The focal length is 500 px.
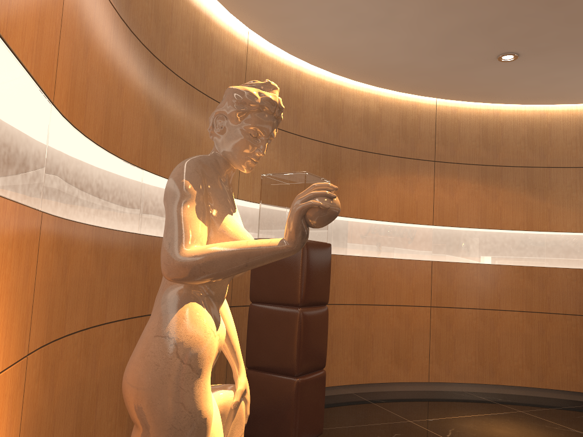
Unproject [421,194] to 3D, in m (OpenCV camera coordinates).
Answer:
(1.48, -0.27, 5.76)

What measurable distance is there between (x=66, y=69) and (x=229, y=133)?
1000 mm

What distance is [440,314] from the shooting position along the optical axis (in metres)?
5.69

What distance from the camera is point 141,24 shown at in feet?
9.98

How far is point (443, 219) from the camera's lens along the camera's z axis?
5.80 meters

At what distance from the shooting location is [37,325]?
1880mm

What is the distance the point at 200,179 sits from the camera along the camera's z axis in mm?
1303

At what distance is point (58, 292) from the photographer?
212 centimetres

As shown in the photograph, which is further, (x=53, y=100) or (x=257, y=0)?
(x=257, y=0)

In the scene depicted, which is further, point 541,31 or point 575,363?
point 575,363

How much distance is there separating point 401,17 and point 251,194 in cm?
191

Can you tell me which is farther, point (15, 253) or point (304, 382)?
point (304, 382)

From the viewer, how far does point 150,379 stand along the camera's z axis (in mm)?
1170

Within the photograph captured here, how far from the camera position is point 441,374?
5.63 meters

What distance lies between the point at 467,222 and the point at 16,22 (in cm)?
526

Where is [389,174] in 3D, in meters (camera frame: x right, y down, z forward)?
(1.10, -0.49, 5.65)

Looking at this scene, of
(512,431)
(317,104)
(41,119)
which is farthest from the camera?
(317,104)

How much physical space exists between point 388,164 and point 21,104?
14.9 ft

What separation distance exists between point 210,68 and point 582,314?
4737 mm

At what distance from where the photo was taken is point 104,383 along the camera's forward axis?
2.77 meters

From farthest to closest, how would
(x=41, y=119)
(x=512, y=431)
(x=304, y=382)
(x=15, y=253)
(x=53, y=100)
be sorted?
(x=512, y=431)
(x=304, y=382)
(x=53, y=100)
(x=41, y=119)
(x=15, y=253)

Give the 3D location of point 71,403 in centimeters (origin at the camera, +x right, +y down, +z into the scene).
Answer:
(-103, 87, 237)

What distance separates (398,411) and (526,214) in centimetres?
274
